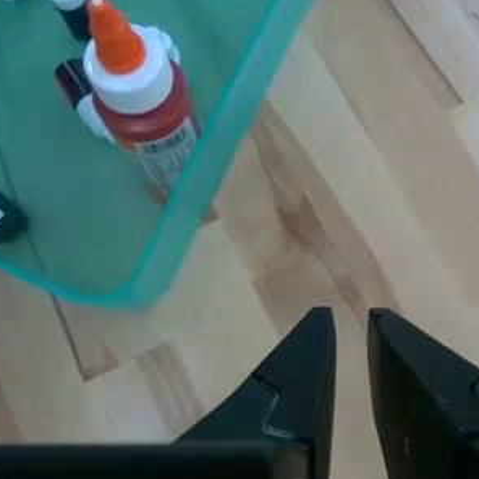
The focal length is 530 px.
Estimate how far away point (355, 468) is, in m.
0.23
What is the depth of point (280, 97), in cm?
28.5
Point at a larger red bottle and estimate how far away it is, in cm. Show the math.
Location: (141, 102)
Endpoints: (95, 110), (183, 76)
Size in the image = √((183 - 95)² + (110 - 76)²) = 94 px
True size ≈ 3.3 cm
Depth = focal length · true size / size in the image = 530 · 3.3 / 94 = 18.6 cm
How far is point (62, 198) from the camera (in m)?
0.26
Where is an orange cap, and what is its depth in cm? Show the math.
Location: (120, 44)
Endpoints: (95, 42), (130, 25)
Size in the image = √((130 - 95)² + (42 - 25)²) = 39 px
True size ≈ 1.2 cm
Depth = focal length · true size / size in the image = 530 · 1.2 / 39 = 16.3 cm
